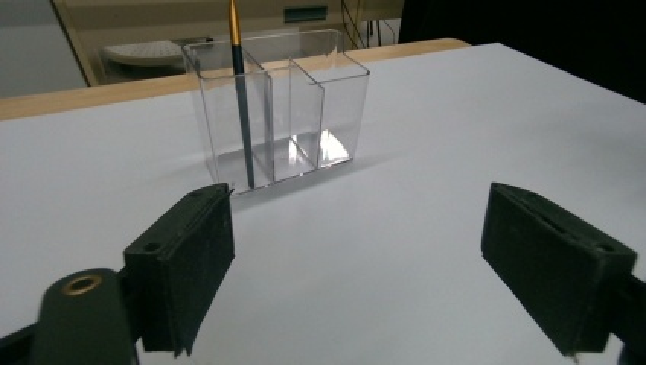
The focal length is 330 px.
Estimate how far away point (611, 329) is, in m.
0.064
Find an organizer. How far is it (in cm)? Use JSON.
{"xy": [305, 81], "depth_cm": 23.0}
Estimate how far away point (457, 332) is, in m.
0.194
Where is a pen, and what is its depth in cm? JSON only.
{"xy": [233, 26], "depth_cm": 23.9}
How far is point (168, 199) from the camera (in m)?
0.257
